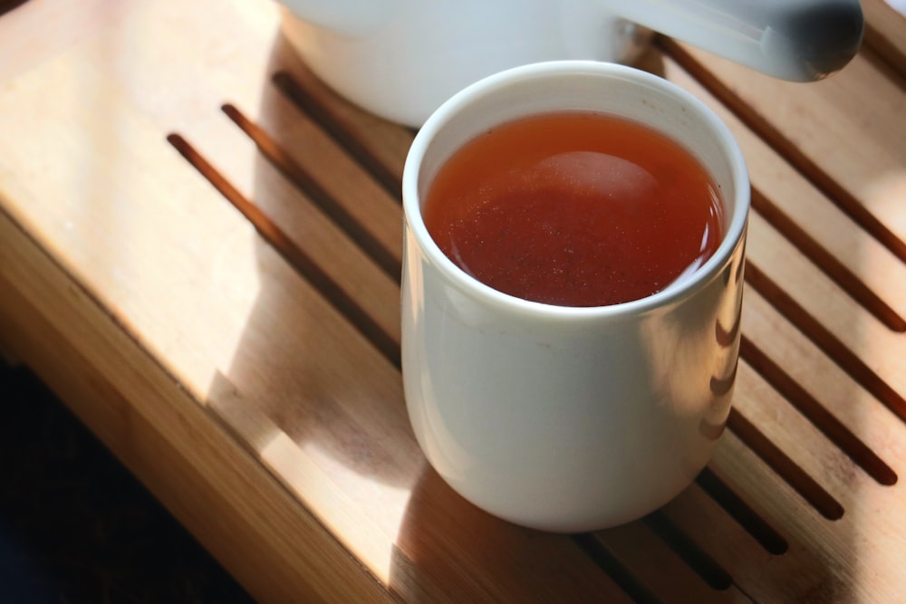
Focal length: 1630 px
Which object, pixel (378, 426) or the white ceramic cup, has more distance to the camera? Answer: My answer is pixel (378, 426).
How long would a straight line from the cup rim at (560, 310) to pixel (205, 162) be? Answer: 16.8 cm
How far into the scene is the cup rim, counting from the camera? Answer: Close to 30.1 cm.
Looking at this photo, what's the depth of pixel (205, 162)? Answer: Estimated at 44.0 cm.
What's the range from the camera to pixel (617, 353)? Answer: I'd estimate 30.8 cm.
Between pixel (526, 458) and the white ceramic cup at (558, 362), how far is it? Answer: roughly 3.1 cm
